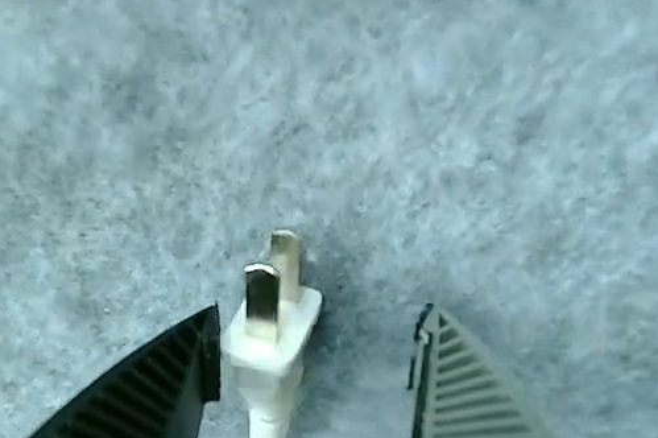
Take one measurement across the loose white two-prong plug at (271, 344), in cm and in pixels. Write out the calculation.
Physical size: about 1.5 cm
Endpoints: (226, 333), (301, 352)
Size in pixels = sqrt((301 - 226)^2 + (352 - 333)^2) = 77 px
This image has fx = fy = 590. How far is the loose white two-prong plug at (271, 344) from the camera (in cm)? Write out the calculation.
Distance = focal length * physical size / size in pixels = 590 * 1.5 / 77 = 11.5 cm
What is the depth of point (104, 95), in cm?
10.9
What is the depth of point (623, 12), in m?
0.099
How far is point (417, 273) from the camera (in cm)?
12.3
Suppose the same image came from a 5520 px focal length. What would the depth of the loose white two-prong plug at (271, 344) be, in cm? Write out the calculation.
Distance = focal length * physical size / size in pixels = 5520 * 1.5 / 77 = 107.5 cm
